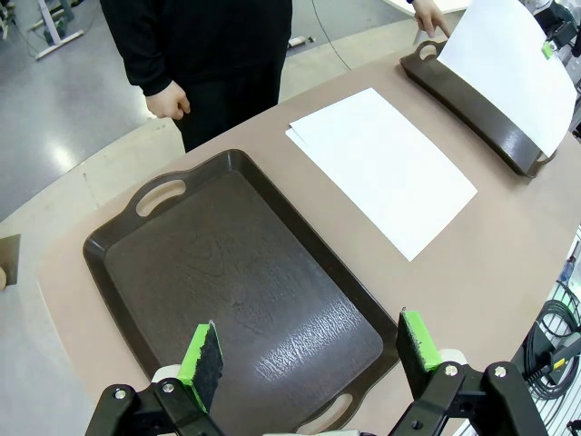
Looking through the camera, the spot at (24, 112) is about 166.5 centimetres away.
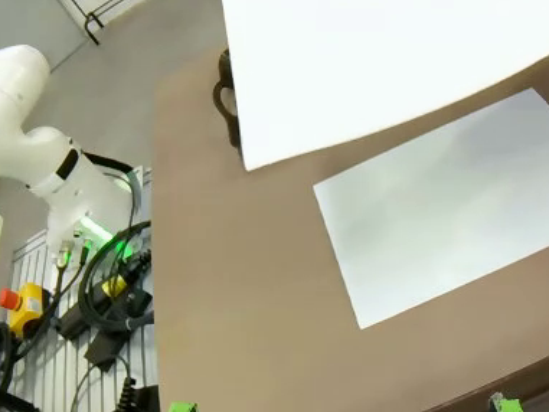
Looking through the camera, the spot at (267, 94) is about 40.8 centimetres away.
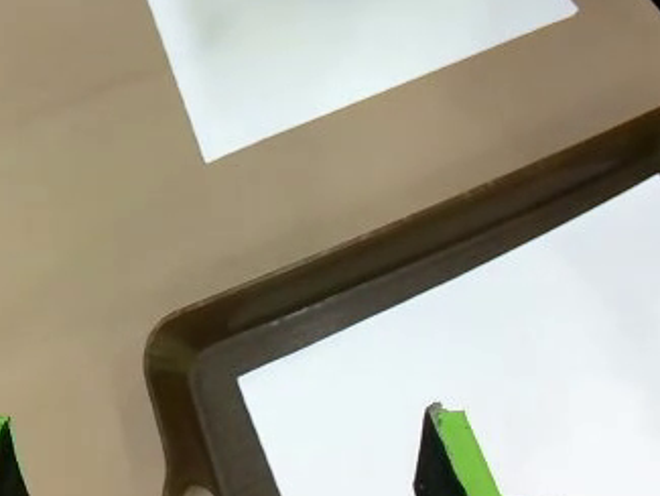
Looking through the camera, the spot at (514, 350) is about 43.1 centimetres away.
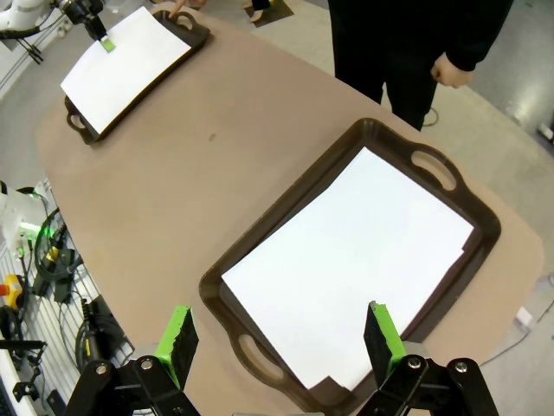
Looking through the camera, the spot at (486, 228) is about 41.2 centimetres away.
